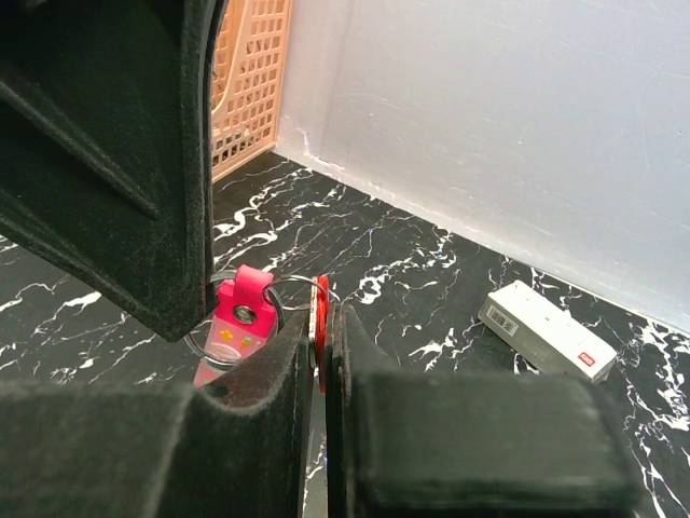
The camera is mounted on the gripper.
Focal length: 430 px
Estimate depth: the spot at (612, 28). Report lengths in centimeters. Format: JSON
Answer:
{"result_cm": 42.1}
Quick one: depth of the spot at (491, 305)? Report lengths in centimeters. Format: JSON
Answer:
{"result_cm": 41.0}
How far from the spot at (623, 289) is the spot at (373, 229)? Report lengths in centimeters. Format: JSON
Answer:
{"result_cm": 31.5}
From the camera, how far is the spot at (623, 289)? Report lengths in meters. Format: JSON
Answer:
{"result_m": 0.515}
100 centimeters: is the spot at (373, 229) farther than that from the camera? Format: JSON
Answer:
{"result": false}
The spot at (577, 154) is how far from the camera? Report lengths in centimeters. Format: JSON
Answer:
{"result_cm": 48.2}
